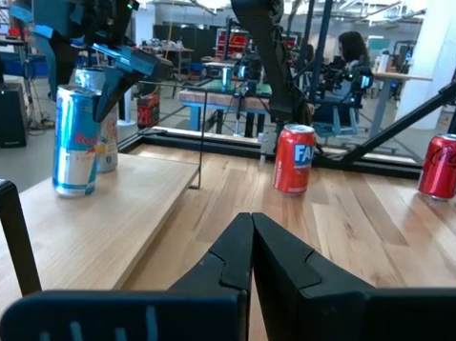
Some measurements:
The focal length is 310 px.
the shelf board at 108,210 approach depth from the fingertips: 0.252 metres
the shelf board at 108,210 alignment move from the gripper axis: left: 0.157 metres; down: 0.119 metres
